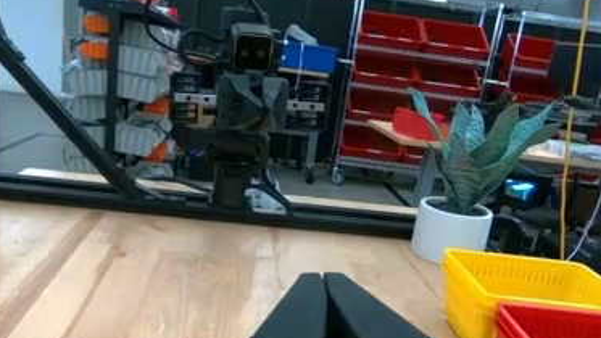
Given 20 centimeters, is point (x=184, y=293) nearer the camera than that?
No

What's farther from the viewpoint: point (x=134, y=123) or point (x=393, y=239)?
The farther one is point (x=134, y=123).

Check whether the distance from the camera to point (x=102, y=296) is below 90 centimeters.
Yes

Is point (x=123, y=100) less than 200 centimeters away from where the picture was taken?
No

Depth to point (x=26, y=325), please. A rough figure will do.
Approximately 42 centimeters.

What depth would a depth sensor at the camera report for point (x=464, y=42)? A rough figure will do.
About 443 centimeters.

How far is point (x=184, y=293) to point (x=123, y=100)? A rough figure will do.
Approximately 238 centimeters.

